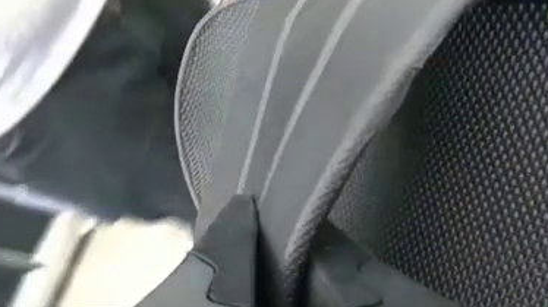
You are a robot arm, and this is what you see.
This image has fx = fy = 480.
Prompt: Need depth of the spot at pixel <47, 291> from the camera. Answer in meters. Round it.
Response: 1.83 meters.

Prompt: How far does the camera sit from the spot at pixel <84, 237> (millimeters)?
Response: 1815 millimeters.

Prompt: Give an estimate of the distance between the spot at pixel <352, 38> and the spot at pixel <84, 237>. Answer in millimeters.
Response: 1919 millimeters.

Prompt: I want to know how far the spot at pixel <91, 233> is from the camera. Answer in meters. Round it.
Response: 1.79 meters.

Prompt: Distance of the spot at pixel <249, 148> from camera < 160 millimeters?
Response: Yep.

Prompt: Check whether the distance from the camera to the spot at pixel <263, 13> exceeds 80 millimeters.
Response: Yep.

